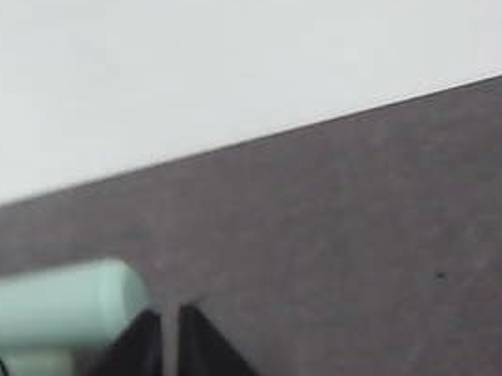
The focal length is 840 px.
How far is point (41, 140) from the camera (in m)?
0.78
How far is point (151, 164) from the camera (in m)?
0.78
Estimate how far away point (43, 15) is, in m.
0.74
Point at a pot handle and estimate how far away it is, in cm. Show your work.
Position in the image: (73, 306)
Edge pixels: (29, 274), (43, 347)
Size in the image = √((43 − 29)² + (347 − 274)²) = 74 px
Physical size ≈ 2.9 cm
Depth = focal length × physical size / size in the image = 840 × 2.9 / 74 = 32.9 cm
